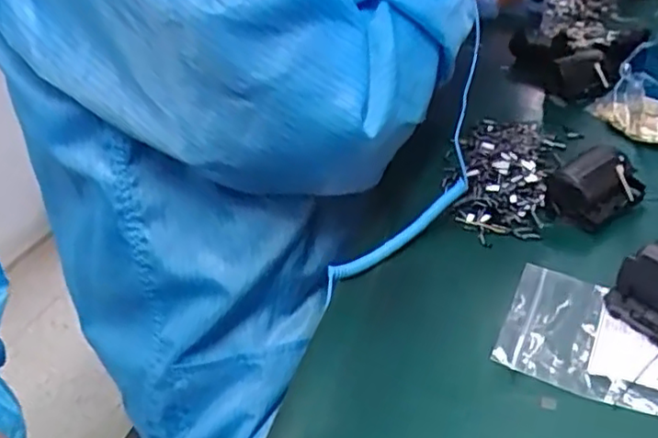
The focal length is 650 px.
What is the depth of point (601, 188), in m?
0.47
